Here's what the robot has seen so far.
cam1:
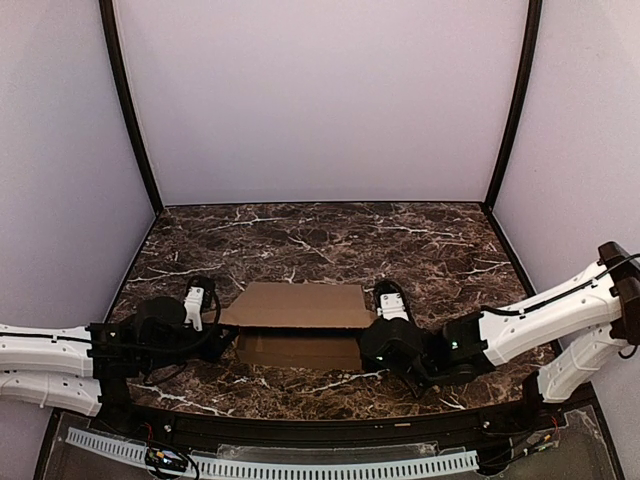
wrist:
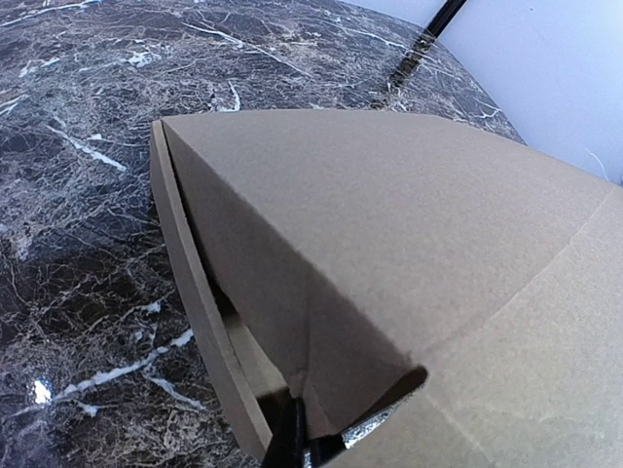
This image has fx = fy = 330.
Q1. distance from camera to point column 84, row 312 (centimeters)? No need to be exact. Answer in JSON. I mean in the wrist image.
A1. {"answer_cm": 16}

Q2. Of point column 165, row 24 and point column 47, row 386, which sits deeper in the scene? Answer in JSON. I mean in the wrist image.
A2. {"answer": "point column 165, row 24"}

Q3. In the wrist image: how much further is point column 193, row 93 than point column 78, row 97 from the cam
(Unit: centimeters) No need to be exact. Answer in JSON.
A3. {"answer_cm": 5}

